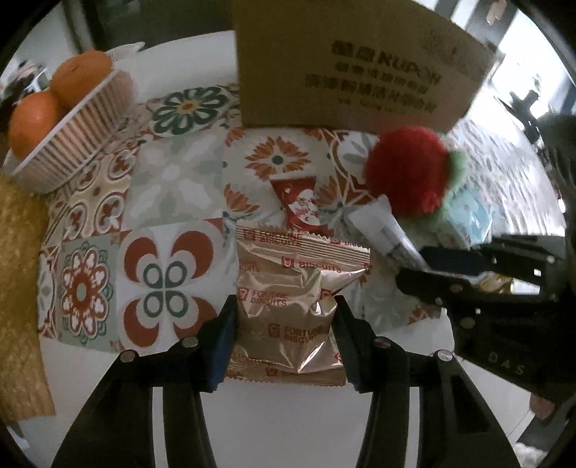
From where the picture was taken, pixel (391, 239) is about 136 mm away.
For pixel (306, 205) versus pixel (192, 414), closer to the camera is pixel (192, 414).
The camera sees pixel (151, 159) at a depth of 172 mm.
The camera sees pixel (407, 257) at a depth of 135 mm.
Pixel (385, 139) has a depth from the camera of 136 mm.
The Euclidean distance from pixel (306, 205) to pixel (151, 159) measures 155 mm.
